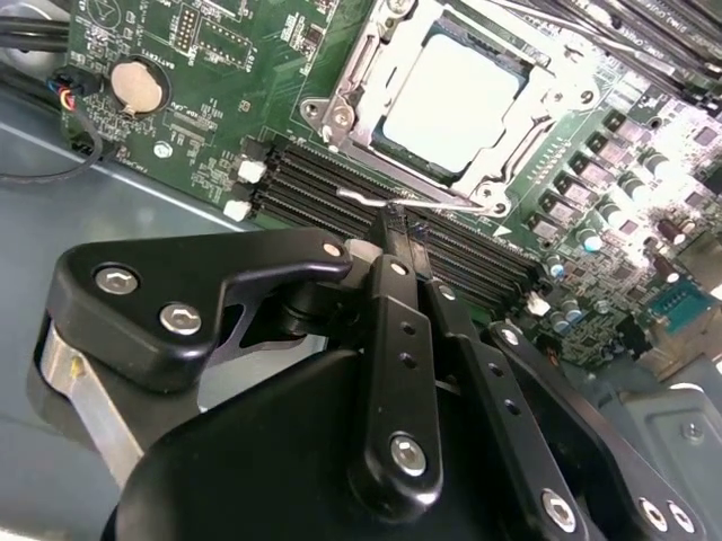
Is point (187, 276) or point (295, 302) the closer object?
point (187, 276)

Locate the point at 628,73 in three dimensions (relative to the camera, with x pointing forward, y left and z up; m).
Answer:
(0.169, -0.103, 0.074)

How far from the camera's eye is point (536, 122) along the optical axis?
0.177 meters

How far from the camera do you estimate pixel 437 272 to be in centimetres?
22.4

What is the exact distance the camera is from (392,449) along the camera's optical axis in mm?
63

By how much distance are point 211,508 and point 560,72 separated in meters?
0.180

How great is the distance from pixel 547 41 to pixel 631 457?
0.467 ft

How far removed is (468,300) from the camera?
23.4 centimetres

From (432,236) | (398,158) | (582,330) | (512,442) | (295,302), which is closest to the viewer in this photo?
(512,442)

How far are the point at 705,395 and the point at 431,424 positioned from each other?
0.643ft

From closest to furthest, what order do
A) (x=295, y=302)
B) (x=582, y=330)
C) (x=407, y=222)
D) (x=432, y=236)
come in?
1. (x=295, y=302)
2. (x=407, y=222)
3. (x=432, y=236)
4. (x=582, y=330)

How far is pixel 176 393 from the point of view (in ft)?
0.239

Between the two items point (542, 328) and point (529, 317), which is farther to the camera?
point (542, 328)

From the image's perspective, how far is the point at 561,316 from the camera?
23.4 cm

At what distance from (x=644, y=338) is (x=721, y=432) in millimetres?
52

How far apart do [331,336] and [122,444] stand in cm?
5.5

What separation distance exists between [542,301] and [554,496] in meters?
0.160

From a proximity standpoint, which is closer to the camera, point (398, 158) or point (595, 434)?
point (595, 434)

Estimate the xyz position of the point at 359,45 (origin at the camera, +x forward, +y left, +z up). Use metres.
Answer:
(0.164, 0.000, 0.082)

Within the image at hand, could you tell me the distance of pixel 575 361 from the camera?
0.259 meters

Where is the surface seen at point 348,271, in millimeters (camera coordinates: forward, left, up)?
(114, 3, -1)

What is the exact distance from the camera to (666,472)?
178 mm

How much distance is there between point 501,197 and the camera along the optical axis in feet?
0.655
